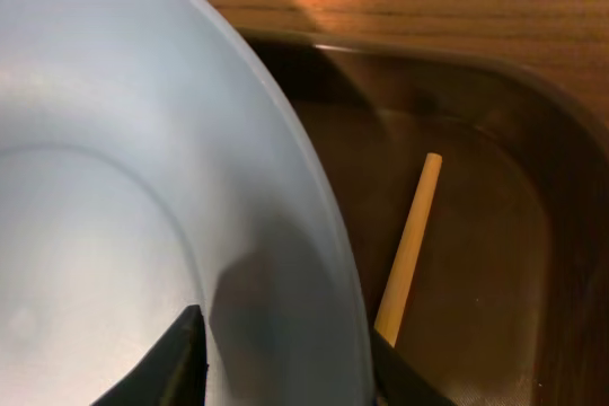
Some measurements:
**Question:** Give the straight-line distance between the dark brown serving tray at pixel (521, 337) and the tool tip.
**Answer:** around 0.067 m

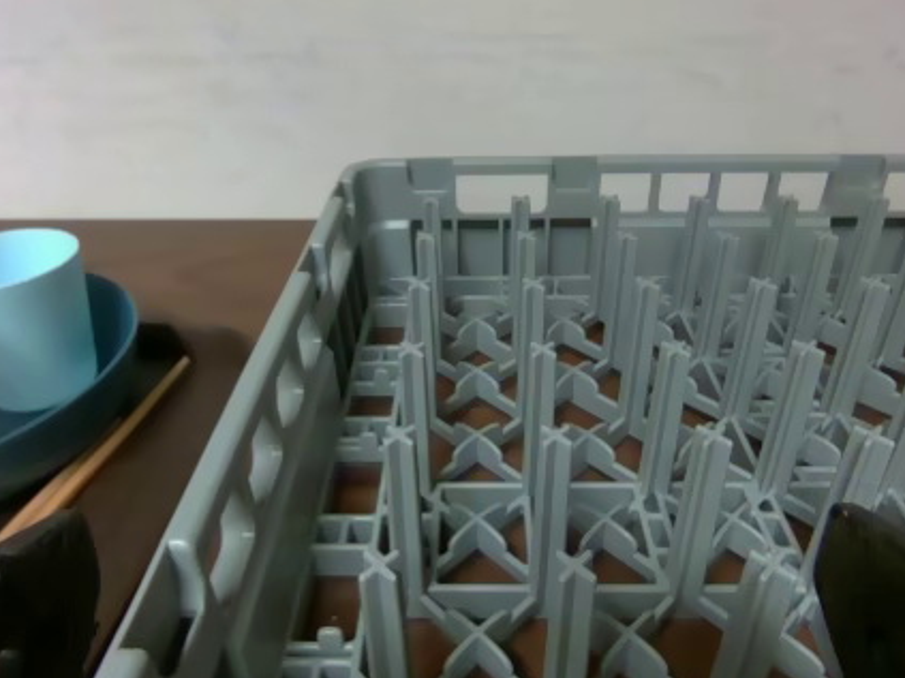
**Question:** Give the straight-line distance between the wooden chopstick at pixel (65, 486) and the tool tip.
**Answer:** around 0.305 m

